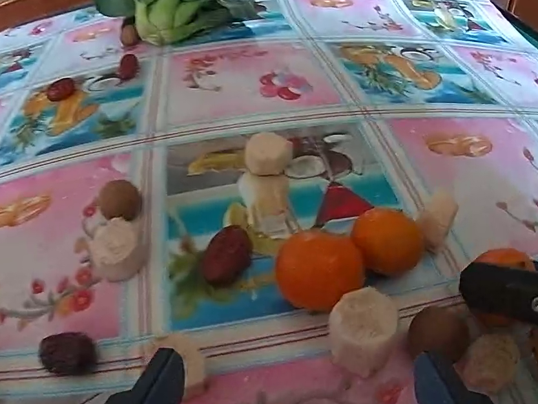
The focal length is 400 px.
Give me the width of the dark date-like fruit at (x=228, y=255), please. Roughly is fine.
28 mm.

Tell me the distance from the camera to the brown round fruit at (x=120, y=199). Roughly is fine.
182 mm.

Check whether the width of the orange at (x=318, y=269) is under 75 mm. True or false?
True.

